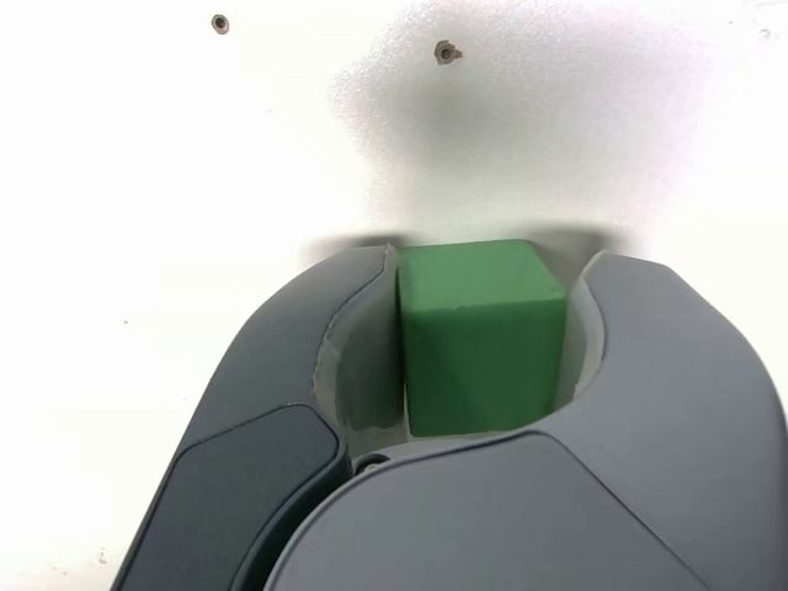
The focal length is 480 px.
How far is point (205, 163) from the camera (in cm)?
13.6
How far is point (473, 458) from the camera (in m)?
0.06
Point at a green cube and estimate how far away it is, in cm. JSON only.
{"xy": [483, 304], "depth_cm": 11.1}
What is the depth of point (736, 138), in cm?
13.5
